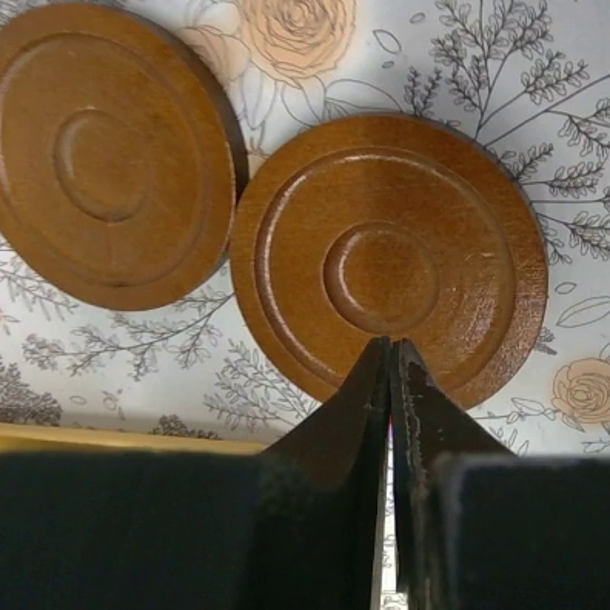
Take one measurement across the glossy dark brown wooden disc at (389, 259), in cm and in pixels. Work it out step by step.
Actual span ≈ 10.6 cm
Opposite edges: (231, 251), (545, 267)
Span in pixels = √((545 - 231)² + (267 - 251)²) = 314 px
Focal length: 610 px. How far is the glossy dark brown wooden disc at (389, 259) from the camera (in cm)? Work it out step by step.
Distance = focal length × actual span / span in pixels = 610 × 10.6 / 314 = 20.6 cm
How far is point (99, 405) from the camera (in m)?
0.27
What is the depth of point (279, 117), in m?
0.20
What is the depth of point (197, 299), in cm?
23.5
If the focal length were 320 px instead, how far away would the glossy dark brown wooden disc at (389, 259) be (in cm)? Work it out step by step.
Distance = focal length × actual span / span in pixels = 320 × 10.6 / 314 = 10.8 cm
